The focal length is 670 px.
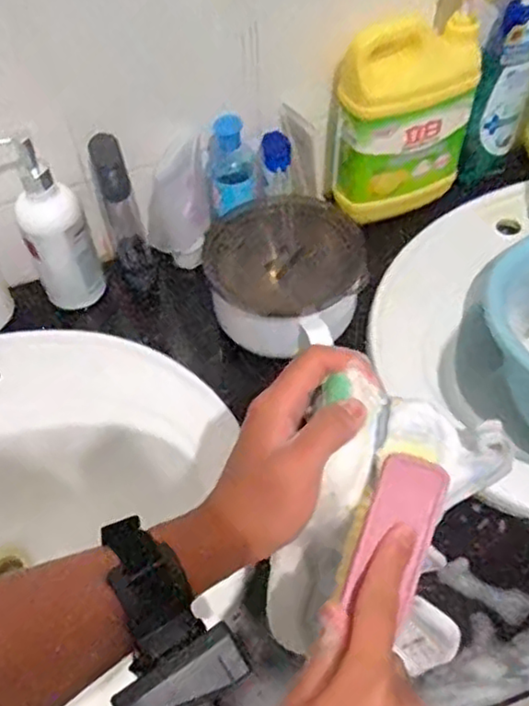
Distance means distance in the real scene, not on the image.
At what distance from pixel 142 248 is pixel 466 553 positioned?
1.560 ft

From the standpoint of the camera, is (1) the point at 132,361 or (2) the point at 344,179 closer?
(1) the point at 132,361

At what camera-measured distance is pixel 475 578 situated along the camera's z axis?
561 millimetres

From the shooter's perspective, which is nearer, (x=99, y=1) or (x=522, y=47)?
(x=99, y=1)

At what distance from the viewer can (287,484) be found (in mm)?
351

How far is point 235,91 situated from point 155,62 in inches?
3.46

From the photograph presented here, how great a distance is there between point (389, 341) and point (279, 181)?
0.674 feet

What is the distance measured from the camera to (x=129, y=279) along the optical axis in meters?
0.784

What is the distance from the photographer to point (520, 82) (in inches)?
30.16

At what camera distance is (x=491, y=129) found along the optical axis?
31.34 inches

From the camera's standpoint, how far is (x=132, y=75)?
69.5 cm

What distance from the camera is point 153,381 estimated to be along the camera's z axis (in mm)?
674

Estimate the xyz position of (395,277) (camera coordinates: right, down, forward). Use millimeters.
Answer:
(142, -81, 748)

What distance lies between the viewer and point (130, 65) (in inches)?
27.03

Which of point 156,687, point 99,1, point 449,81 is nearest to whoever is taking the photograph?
point 156,687

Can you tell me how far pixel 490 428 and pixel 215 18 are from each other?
51.2cm

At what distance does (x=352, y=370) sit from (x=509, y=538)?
29.7 centimetres

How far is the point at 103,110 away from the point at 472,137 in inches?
16.22

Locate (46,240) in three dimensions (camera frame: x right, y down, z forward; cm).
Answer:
(-22.4, -11.4, 68.5)

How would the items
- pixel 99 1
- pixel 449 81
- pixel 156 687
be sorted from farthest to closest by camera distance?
1. pixel 449 81
2. pixel 99 1
3. pixel 156 687

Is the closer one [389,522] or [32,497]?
[389,522]

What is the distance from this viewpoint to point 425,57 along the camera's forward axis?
0.692 m

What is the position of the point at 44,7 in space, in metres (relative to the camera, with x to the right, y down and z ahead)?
(-0.199, -0.310, 0.620)
